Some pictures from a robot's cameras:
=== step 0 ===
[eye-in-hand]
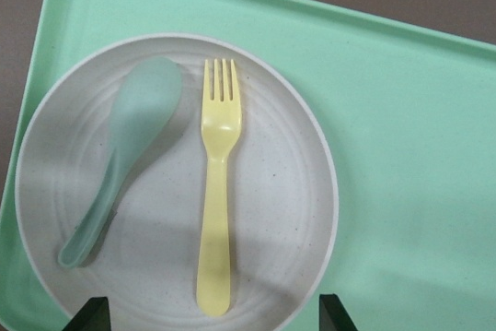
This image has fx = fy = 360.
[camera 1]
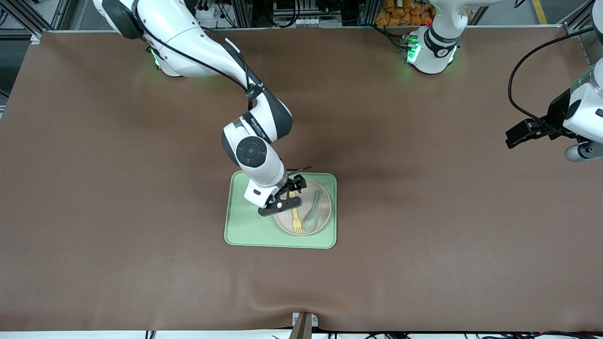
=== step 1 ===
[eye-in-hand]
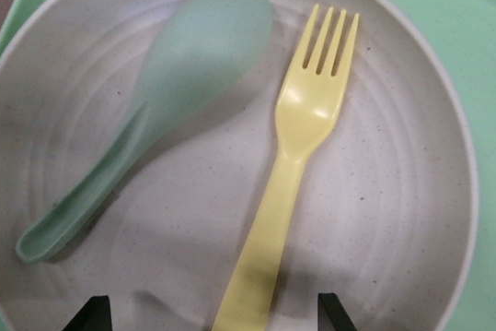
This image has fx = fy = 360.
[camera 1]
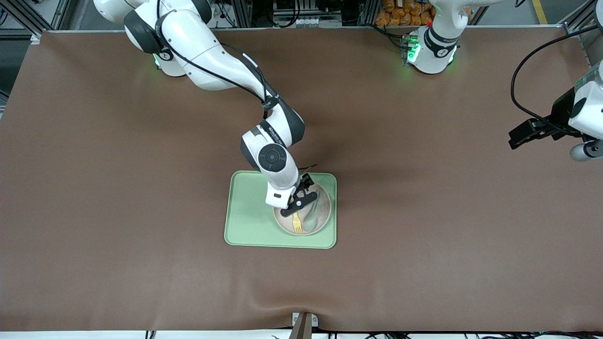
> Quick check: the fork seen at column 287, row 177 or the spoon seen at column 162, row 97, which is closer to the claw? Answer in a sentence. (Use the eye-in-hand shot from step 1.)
The fork, it's closer.
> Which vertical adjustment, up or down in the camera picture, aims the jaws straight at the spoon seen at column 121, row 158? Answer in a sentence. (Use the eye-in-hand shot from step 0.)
Go up.
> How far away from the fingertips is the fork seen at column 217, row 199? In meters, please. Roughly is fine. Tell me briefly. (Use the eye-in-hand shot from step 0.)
Roughly 0.07 m.
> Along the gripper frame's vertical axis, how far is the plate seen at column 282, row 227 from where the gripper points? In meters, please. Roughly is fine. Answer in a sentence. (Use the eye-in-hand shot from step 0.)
Moving 0.02 m up aligns it.
